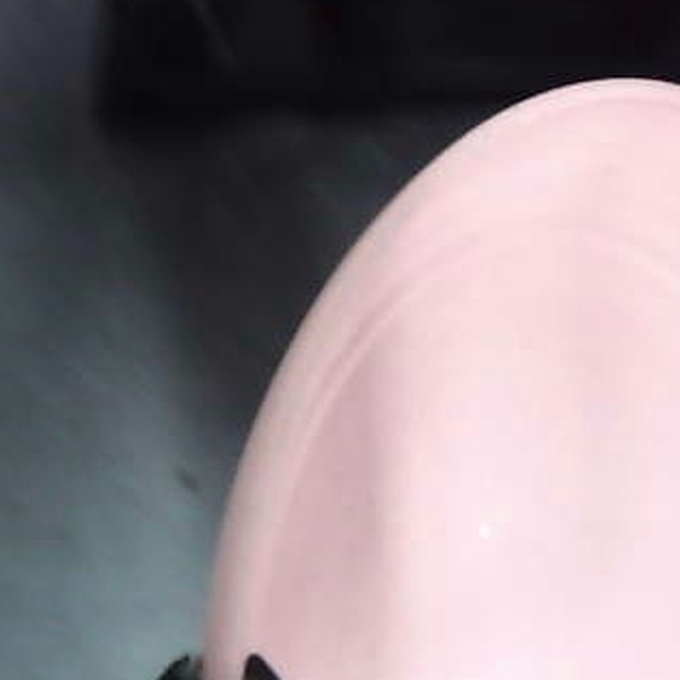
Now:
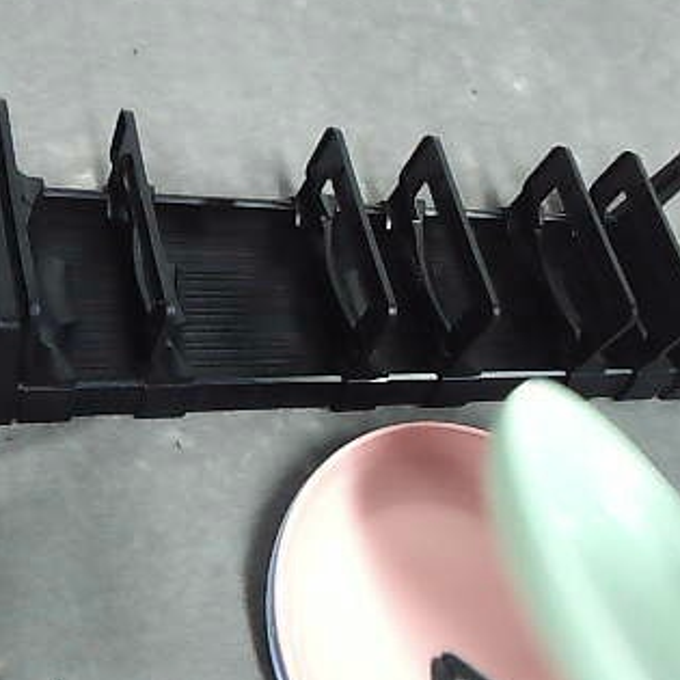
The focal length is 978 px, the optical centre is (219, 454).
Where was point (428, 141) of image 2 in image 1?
out of view
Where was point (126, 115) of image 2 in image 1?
out of view
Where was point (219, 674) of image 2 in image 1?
hidden
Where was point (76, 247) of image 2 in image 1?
out of view
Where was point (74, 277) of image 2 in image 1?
out of view
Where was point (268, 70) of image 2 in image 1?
out of view
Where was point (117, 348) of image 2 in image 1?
[295, 7]
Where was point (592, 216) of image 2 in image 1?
out of view
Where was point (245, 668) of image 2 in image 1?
hidden
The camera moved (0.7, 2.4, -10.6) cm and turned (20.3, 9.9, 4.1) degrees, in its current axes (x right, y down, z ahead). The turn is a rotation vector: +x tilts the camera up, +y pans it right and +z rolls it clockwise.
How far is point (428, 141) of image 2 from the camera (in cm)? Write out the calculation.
Same point in image 1: out of view, so can't triangulate
Estimated depth ~ 48.6 cm
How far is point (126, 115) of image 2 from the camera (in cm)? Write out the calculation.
Same point in image 1: out of view, so can't triangulate
Estimated depth ~ 42.2 cm
